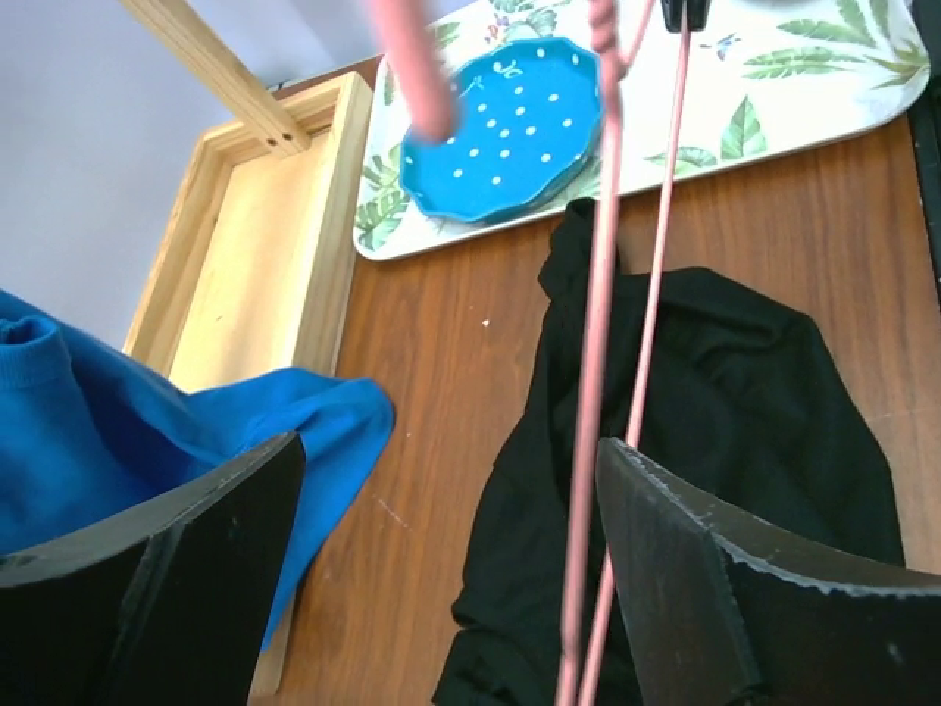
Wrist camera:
Can you say whether the black fabric at <753, 418> must move left to come in line with the gripper, which is not moving? (yes/no) -> Yes.
In camera depth, does carrying the blue plate at <524, 140> to the black fabric at <753, 418> take it farther from the lens or closer to the lens? -> Closer.
Please indicate whether the floral tray at <788, 77> is to the left or right of the robot's gripper in the image. -> Right.
Would the blue plate at <524, 140> need to move right to be level horizontally with the gripper, the gripper staying put? (yes/no) -> No.
